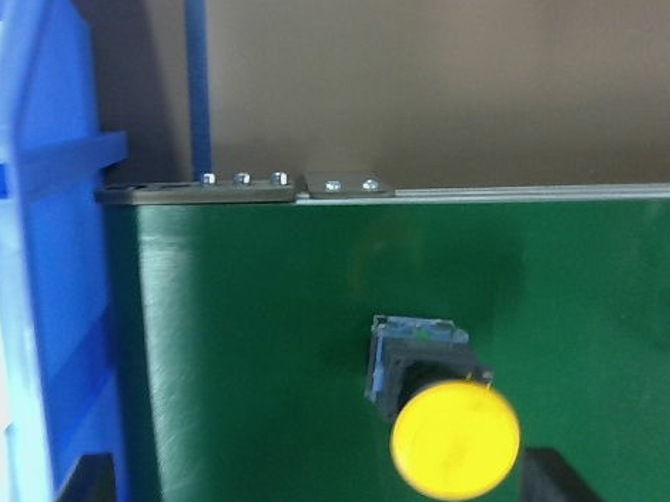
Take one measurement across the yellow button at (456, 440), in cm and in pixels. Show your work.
Actual size ≈ 3.9 cm
Opposite edges: (413, 397), (498, 482)
Apparent size = √((498 − 413)² + (482 − 397)²) = 120 px
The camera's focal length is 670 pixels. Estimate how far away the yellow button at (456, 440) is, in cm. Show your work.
Depth = focal length × actual size / apparent size = 670 × 3.9 / 120 = 21.8 cm
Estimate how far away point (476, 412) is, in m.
0.21
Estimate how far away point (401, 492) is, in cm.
30.5
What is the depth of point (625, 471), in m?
0.30
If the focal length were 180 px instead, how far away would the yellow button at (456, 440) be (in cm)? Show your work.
Depth = focal length × actual size / apparent size = 180 × 3.9 / 120 = 5.8 cm
